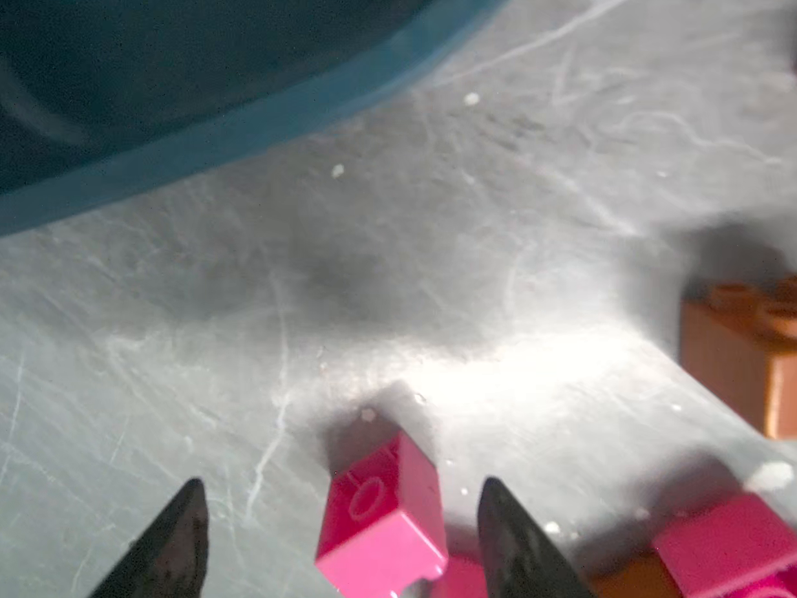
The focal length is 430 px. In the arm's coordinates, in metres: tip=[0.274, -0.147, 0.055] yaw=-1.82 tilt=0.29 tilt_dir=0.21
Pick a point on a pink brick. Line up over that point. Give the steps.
Pink brick: at (381, 529)
Where the gripper would land: (370, 392)
Gap right in the image ≈ 0.007 m
Gap up in the image ≈ -0.018 m
Image right, in the arm's axes = (cos(yaw), sin(yaw)) = (cos(-1.82), sin(-1.82)) = (-0.247, -0.969)
Image up, in the arm's axes = (-sin(yaw), cos(yaw)) = (0.969, -0.247)
Move = gap right * image right + gap up * image up = 0.007 * (-0.247, -0.969) + (-0.018) * (0.969, -0.247) = (-0.019, -0.002) m
Goal = tip + move = (0.274, -0.147) + (-0.019, -0.002) = (0.255, -0.149) m
Distance to move = sqrt((-0.019)^2 + (-0.002)^2) = 0.019 m
Lined up before moving (within 0.02 m)? 0.019 < 0.02, so yes
